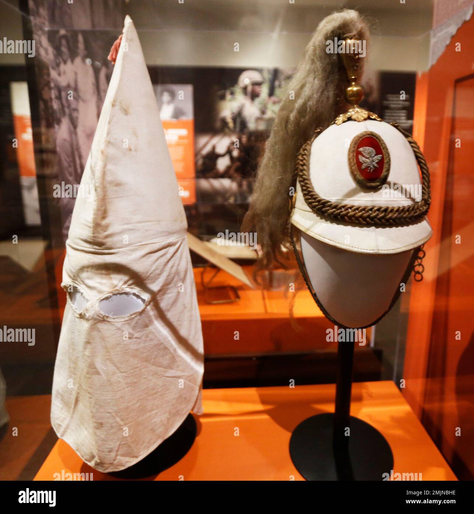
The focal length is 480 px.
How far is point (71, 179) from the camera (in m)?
1.12
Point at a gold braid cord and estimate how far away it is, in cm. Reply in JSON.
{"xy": [364, 210], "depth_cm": 74.5}
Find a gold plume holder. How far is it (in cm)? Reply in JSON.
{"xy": [353, 83], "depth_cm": 82.4}
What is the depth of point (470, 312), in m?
0.99
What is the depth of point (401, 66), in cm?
113.0
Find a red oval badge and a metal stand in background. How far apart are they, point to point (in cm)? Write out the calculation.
Red oval badge: pixel (368, 159), depth ≈ 74.4 cm
Metal stand in background: pixel (340, 437), depth ≈ 94.2 cm
Gap across the image ≈ 49.9 cm
Depth gap = 94.2 − 74.4 = 19.8 cm
Straight-line distance = √(gap across the image² + depth gap²) = √(49.9² + 19.8²) = 53.7 cm
